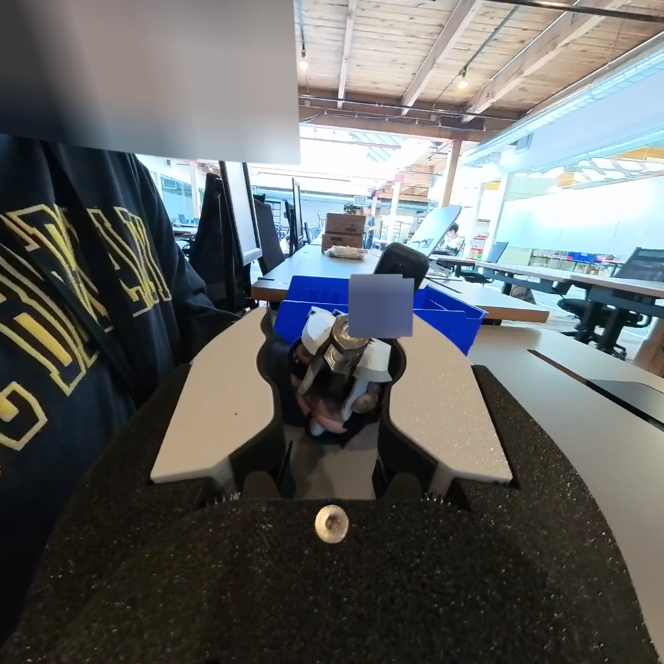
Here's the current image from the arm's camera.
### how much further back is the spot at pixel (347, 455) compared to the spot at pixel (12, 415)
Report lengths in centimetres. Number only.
14

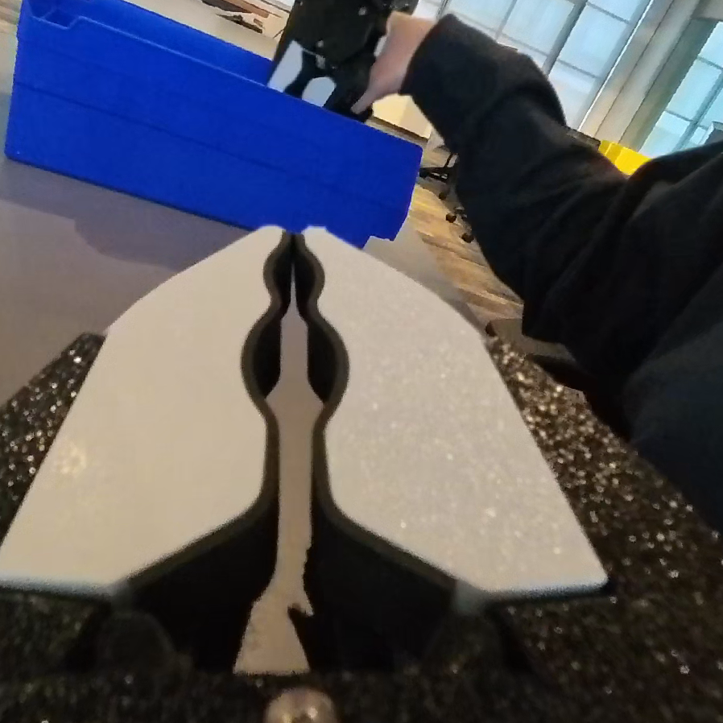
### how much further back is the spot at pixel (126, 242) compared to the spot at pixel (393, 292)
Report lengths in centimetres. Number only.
26

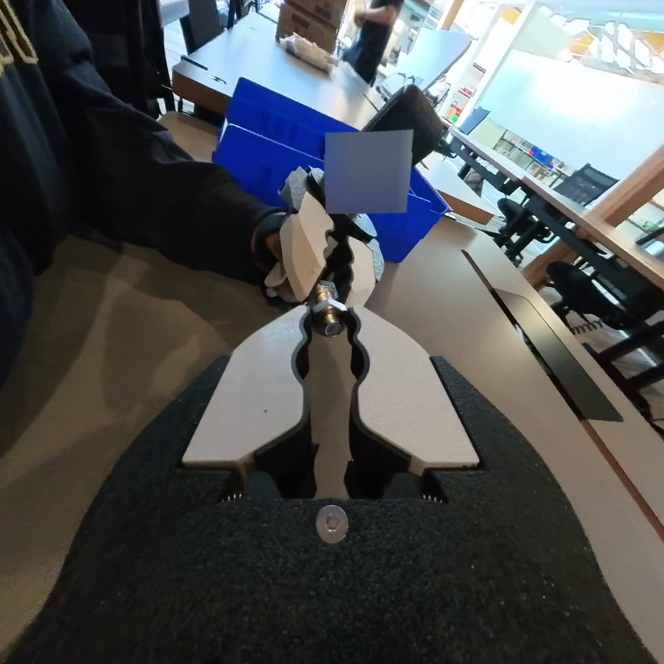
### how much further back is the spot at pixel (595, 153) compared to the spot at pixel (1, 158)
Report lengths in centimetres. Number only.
338

